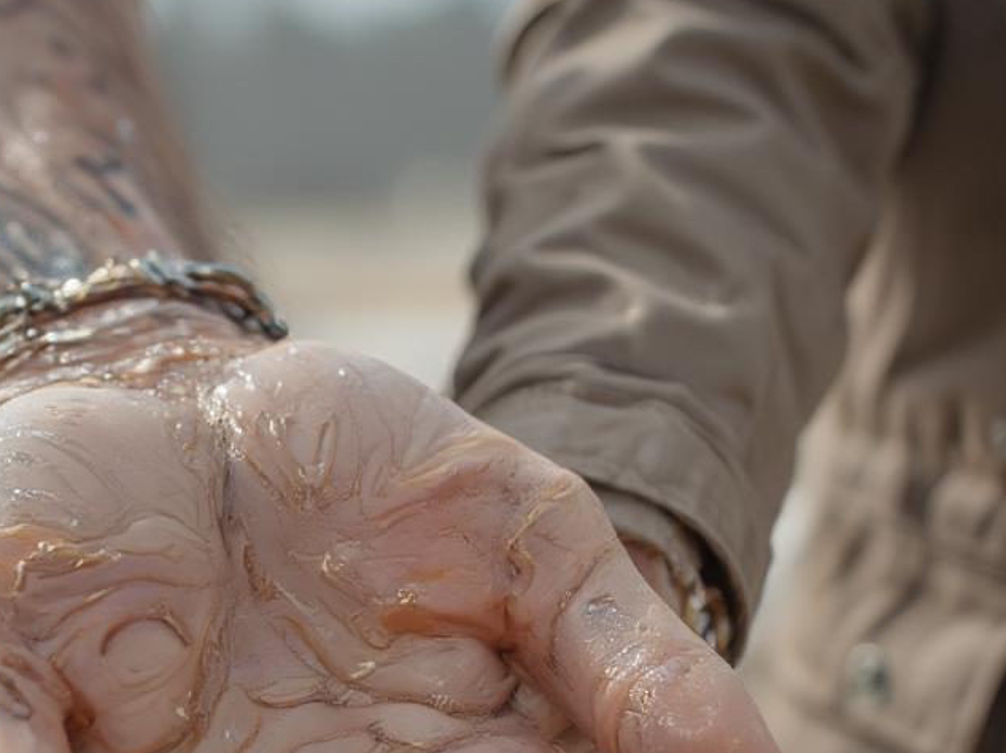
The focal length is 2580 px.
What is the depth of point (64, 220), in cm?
52.4
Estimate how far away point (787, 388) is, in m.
0.506
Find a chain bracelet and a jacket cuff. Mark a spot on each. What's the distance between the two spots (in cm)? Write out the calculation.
Chain bracelet: pixel (34, 331), depth ≈ 48.7 cm
Jacket cuff: pixel (646, 471), depth ≈ 47.5 cm
Gap in the image plane ≈ 11.7 cm
Depth gap = 48.7 − 47.5 = 1.2 cm
Straight-line distance = √(gap in the image plane² + depth gap²) = √(11.7² + 1.2²) = 11.8 cm
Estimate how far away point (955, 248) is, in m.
0.562
